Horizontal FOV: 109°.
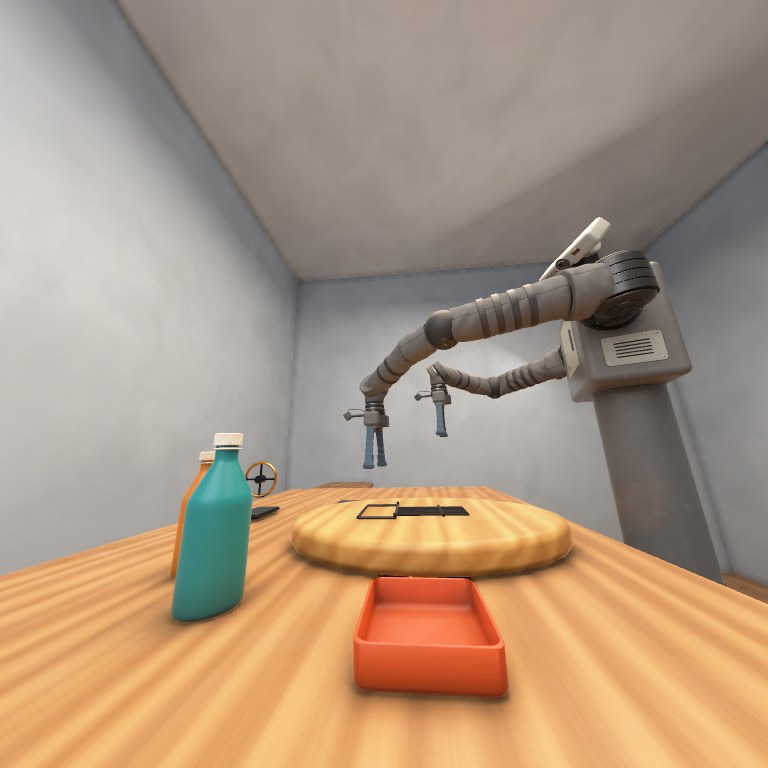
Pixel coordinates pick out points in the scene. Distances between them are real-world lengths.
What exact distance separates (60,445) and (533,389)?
9.267 ft

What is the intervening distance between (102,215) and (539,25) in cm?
200.0

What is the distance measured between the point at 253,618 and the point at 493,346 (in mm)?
2607

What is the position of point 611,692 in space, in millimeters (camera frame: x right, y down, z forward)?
(156, 211, 186)

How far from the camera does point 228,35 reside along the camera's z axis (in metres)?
1.208

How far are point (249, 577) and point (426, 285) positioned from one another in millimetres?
2777

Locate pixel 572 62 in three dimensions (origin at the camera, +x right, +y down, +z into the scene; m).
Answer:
(0.914, -1.558, 1.316)

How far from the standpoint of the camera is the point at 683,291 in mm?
2217

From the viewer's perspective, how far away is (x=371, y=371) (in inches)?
102.07

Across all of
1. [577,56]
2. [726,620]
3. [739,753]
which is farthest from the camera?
[577,56]

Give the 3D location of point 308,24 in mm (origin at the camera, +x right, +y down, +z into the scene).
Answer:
(-329, -1565, 1182)

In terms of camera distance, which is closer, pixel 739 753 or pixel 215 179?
pixel 739 753

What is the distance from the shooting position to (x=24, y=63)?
32.76 inches

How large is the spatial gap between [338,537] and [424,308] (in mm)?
2543

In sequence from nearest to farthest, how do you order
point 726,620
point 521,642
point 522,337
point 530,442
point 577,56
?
point 521,642
point 726,620
point 577,56
point 530,442
point 522,337

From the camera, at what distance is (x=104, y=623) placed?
0.911 feet

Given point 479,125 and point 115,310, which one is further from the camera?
point 479,125

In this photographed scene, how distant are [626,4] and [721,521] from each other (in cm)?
313.9

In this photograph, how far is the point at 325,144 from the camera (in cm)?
163.9

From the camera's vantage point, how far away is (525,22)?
119.0 cm

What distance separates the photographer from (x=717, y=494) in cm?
203.7

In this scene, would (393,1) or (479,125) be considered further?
(479,125)

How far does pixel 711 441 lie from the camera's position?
2061 millimetres
